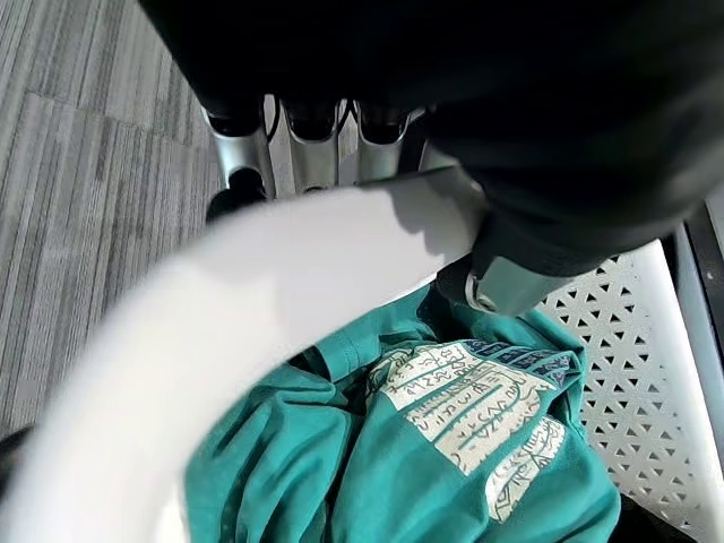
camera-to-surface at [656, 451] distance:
0.225 m.
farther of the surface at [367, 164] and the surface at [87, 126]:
The surface at [87, 126].
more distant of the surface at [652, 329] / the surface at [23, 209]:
The surface at [23, 209].
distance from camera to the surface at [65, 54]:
0.599 m.
